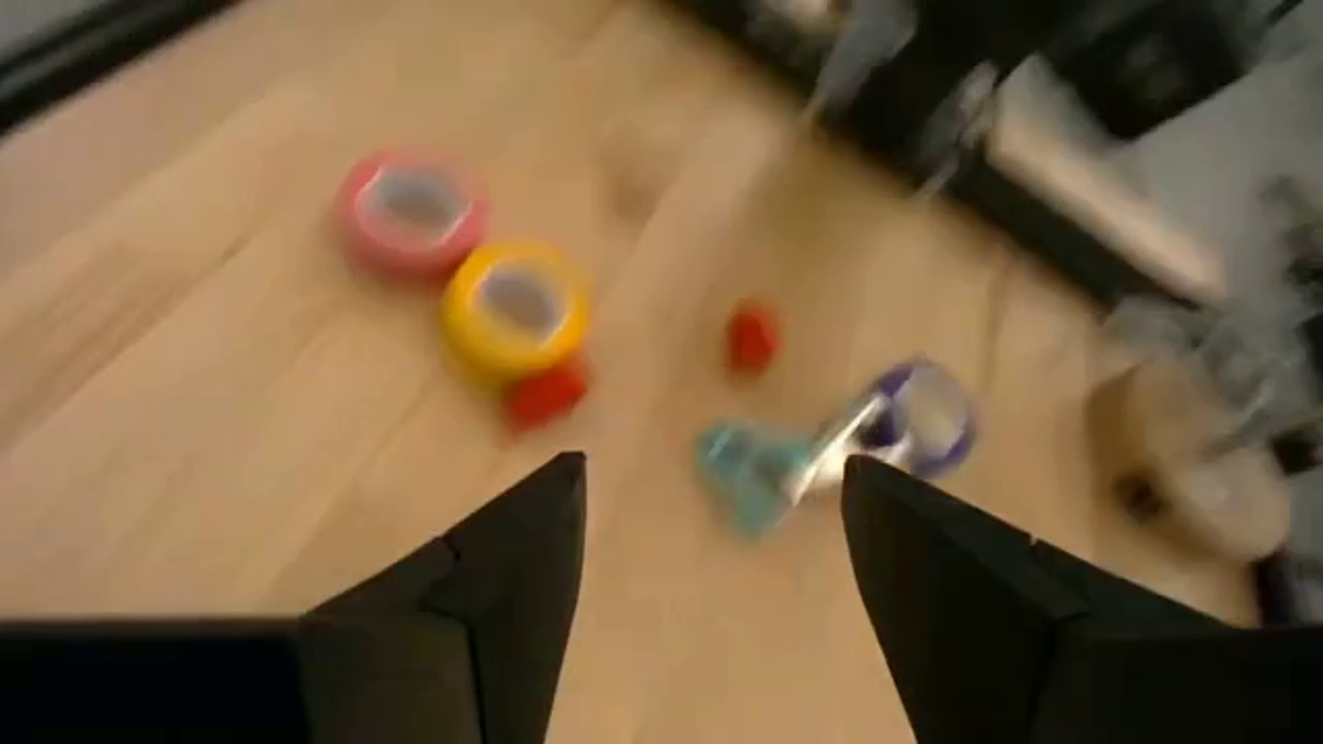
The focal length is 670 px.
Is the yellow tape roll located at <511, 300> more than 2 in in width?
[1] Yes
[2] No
1
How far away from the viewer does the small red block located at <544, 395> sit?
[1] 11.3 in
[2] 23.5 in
1
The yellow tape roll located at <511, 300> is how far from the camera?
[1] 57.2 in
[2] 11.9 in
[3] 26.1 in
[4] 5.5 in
2
